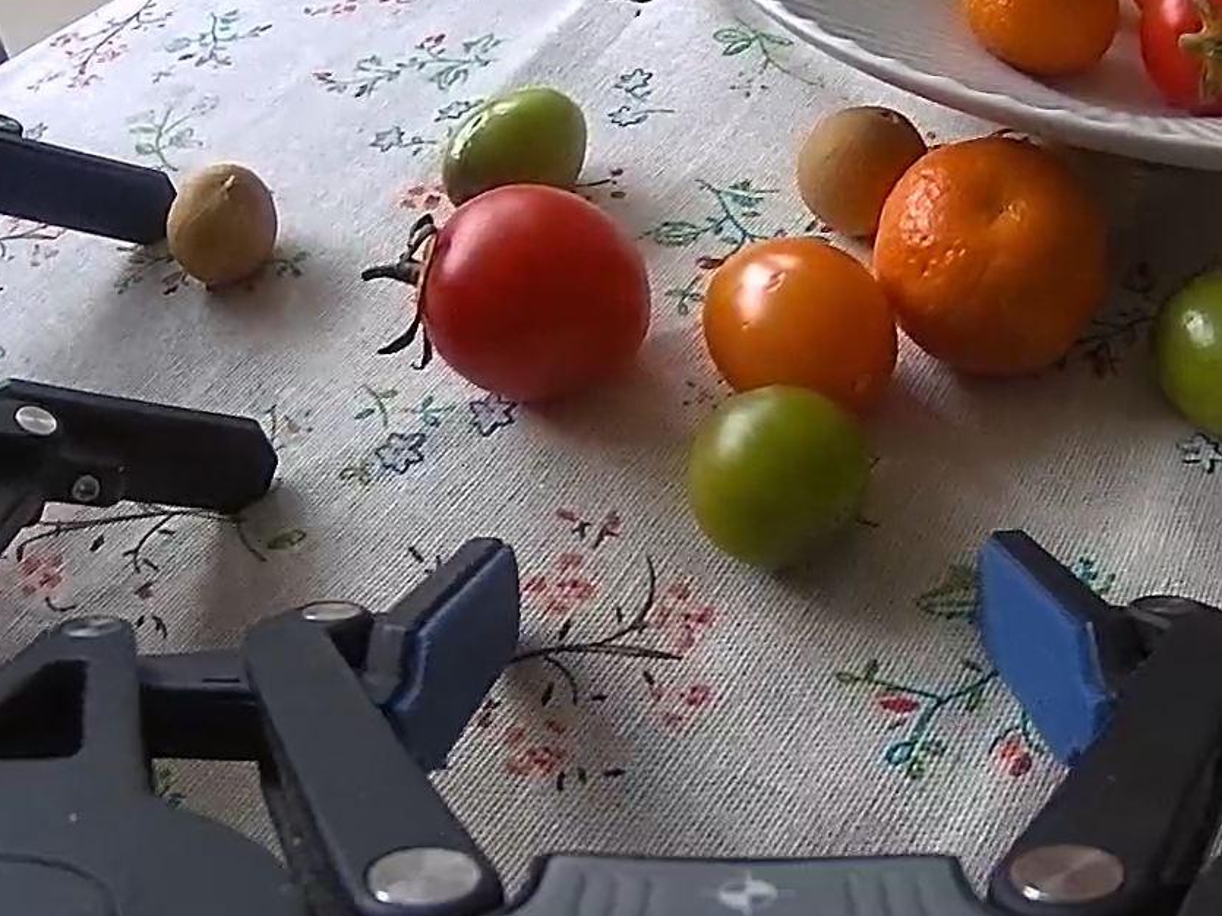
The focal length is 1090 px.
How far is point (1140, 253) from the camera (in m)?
0.21
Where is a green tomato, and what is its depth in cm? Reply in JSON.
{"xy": [780, 457], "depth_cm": 15.2}
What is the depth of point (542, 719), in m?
0.15
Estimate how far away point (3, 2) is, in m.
1.12
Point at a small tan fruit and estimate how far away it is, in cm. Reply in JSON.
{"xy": [220, 226], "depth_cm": 20.7}
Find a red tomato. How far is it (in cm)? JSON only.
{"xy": [1219, 40], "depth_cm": 21.0}
